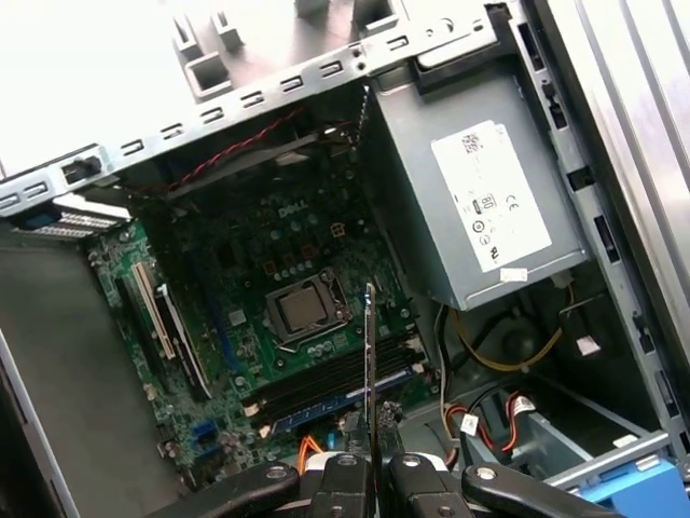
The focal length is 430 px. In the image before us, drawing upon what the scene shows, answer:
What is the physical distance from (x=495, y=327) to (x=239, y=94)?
29.8 cm

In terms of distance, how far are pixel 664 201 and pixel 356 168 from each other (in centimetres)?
22.8

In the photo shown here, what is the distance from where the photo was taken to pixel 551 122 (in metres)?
0.229

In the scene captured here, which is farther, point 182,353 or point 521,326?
point 521,326

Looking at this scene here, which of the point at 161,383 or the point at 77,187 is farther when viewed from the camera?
the point at 161,383

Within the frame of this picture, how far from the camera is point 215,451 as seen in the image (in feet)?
1.220

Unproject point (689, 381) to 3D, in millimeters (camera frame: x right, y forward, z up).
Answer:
(187, 228, -63)

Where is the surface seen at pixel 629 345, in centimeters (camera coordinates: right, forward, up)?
(16.0, 23.7, -4.5)

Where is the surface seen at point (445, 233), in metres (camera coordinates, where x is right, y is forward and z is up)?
(0.057, 0.238, 0.017)

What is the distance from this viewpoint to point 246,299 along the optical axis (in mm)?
376

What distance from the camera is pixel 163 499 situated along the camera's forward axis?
1.116 ft

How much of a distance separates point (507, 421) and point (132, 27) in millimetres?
495

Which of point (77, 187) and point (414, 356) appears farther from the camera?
point (414, 356)

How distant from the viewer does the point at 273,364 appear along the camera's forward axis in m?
0.377

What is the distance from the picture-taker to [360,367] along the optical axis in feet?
1.228

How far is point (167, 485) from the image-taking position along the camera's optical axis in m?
0.353

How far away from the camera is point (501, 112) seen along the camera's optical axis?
0.781 feet

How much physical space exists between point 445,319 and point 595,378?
4.71 inches

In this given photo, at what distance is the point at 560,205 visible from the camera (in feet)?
0.785

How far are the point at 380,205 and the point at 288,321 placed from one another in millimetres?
129

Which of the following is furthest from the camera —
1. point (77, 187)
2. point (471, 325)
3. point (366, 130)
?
point (471, 325)

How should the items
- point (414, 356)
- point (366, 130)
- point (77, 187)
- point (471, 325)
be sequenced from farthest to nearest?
point (471, 325), point (414, 356), point (366, 130), point (77, 187)

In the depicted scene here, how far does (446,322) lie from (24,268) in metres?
0.333
